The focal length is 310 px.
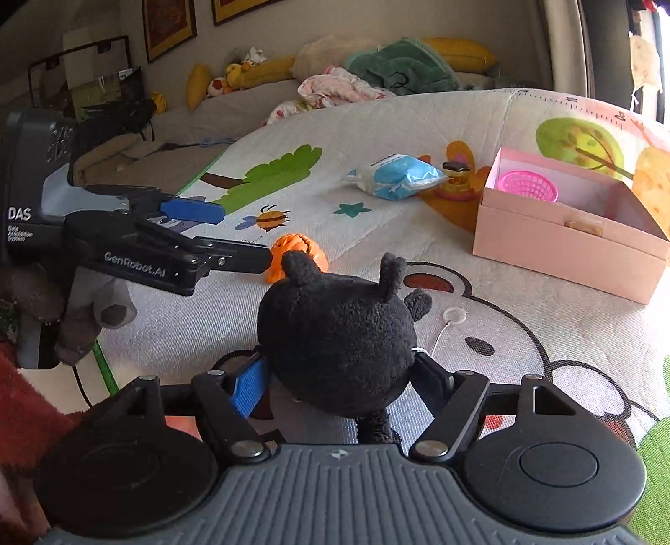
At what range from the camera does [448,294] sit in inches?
9.43

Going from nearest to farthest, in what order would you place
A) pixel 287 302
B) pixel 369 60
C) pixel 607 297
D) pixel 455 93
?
pixel 287 302 → pixel 607 297 → pixel 455 93 → pixel 369 60

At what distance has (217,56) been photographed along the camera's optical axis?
57.49 inches

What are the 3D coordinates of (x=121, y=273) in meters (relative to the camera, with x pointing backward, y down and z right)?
(-0.125, -0.004, -0.106)

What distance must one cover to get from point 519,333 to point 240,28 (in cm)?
199.6

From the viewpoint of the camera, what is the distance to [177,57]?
160.6 centimetres

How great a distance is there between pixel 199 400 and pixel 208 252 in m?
0.10

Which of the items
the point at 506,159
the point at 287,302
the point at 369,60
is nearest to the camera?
the point at 287,302

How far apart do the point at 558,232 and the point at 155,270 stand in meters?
0.29

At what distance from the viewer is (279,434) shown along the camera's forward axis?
15.5 cm

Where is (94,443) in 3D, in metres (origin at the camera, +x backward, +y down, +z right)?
(-0.045, 0.035, -0.054)

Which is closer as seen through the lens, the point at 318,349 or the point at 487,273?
the point at 318,349

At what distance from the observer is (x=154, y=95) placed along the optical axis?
73.23 inches

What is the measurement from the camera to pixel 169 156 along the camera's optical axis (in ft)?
4.95

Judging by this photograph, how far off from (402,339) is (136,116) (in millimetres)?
2566

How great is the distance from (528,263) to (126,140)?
2.46m

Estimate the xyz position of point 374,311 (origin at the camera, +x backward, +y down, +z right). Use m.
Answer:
(-0.114, 0.011, 0.013)

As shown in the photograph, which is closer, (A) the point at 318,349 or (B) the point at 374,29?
(A) the point at 318,349

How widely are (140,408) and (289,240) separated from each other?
21.1 centimetres

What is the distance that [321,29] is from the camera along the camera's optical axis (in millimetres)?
1139

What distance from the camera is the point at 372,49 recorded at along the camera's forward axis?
35.56 inches

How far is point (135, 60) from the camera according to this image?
5.771 feet

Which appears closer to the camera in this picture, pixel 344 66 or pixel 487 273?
pixel 487 273
